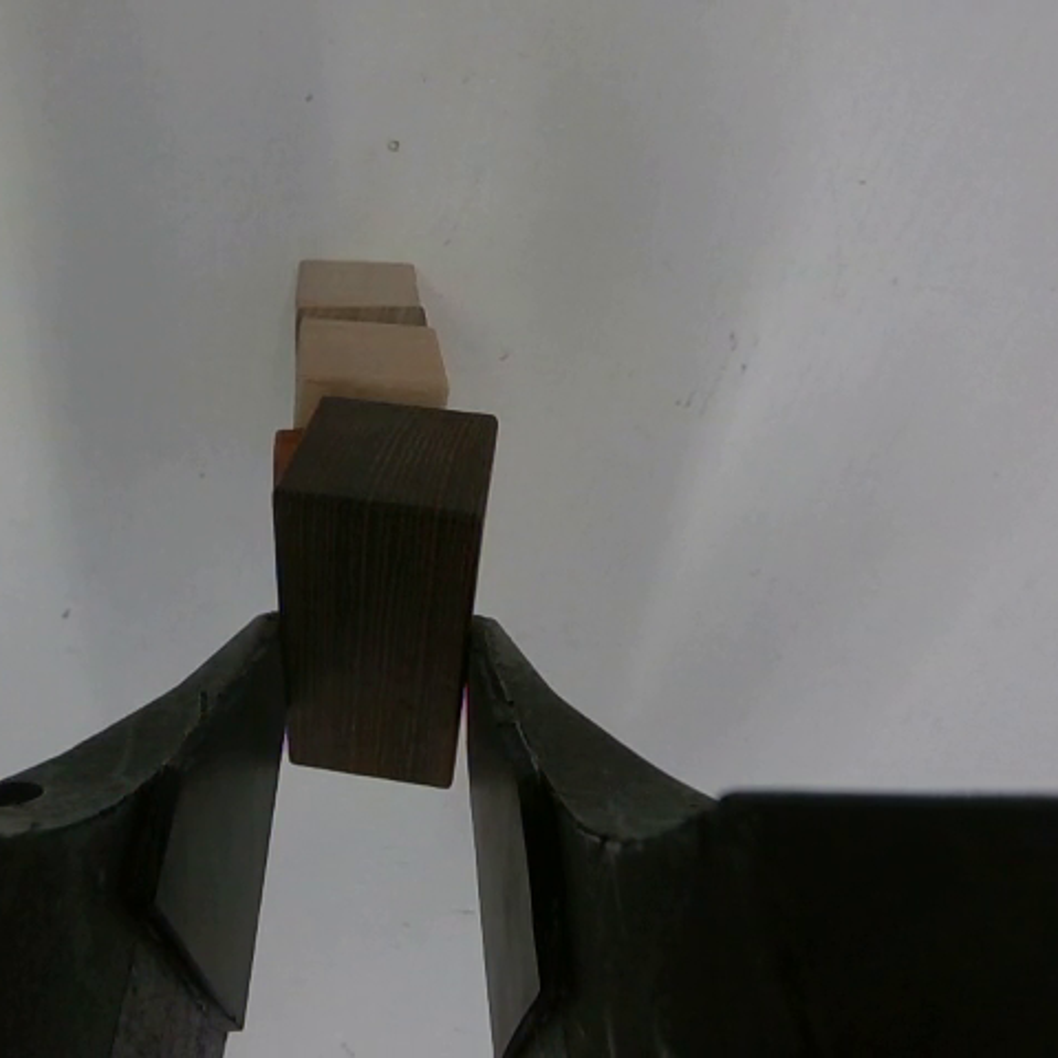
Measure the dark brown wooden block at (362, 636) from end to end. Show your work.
Physical size: about 6.4 cm
Edge pixels: (346, 769), (392, 407)
Size in pixels = sqrt((392 - 346)^2 + (769 - 407)^2) = 365 px
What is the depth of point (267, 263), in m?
0.227
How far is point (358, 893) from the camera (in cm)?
40.0
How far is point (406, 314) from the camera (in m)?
0.200
